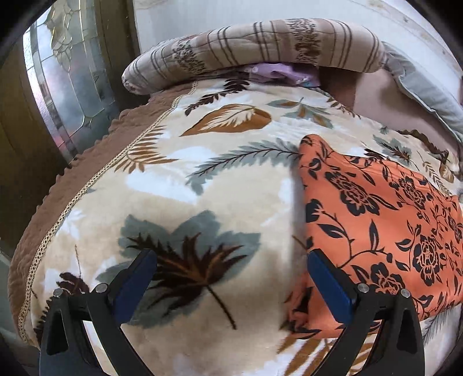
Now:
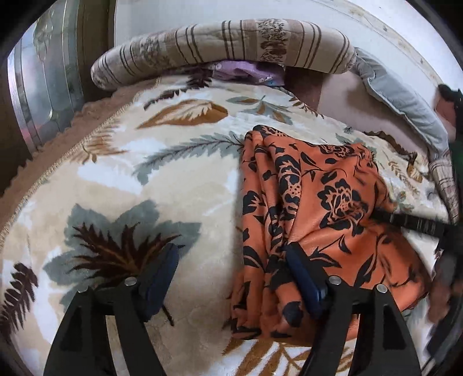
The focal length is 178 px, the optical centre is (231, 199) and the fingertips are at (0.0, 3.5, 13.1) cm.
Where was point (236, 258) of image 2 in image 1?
[294, 265]
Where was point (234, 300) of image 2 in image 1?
[293, 304]
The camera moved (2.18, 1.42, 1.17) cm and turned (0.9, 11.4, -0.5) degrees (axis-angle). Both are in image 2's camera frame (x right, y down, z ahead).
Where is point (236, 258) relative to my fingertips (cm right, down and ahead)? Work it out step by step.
Same point in image 1: (294, 265)
Lens distortion: too large to triangulate
Depth ≈ 14.6 cm
Right of the camera ≈ 0.5 cm
Down from the camera ≈ 5.0 cm
From the fingertips = (right, down, depth) - fingertips = (0.5, 5.0, 14.6) - (0.0, 3.5, 13.1) = (0.5, 1.5, 1.5) cm
Would closing now pinch that exact spot? no
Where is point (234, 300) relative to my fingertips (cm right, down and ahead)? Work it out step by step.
Same point in image 1: (293, 304)
Lens distortion: too large to triangulate
Depth ≈ 11.9 cm
Right of the camera ≈ 0.3 cm
Down from the camera ≈ 7.6 cm
From the fingertips = (right, down, depth) - fingertips = (0.3, 7.6, 11.9) - (0.0, 3.5, 13.1) = (0.3, 4.1, -1.2) cm
Would closing now pinch that exact spot? no
